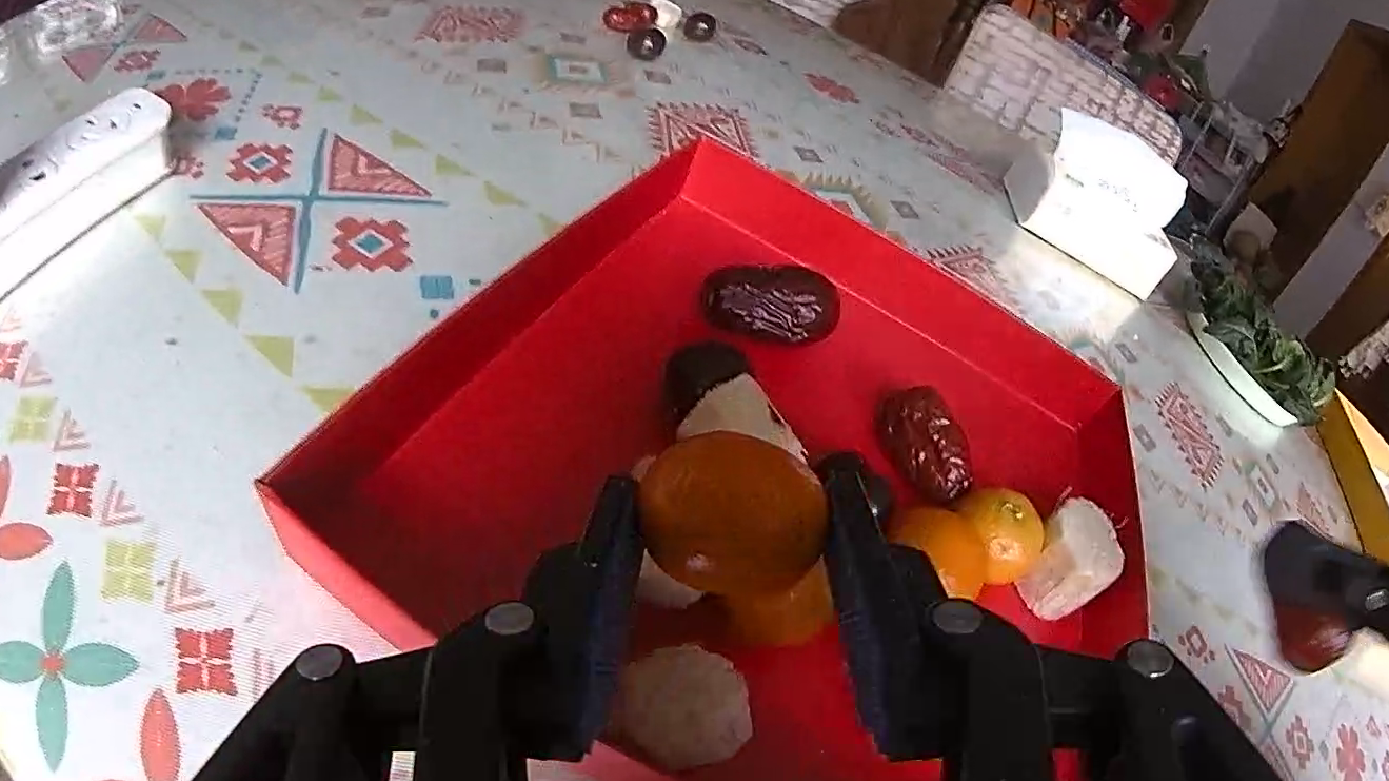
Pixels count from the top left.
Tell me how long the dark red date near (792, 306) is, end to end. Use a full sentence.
The physical length of the dark red date near (792, 306) comes to roughly 51 millimetres.
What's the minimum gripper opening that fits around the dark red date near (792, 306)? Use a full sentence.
The width of the dark red date near (792, 306) is 27 millimetres.
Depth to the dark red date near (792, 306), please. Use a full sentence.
The z-distance from the camera to the dark red date near (792, 306) is 233 millimetres.
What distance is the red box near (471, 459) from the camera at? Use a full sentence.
The depth of the red box near (471, 459) is 167 millimetres.
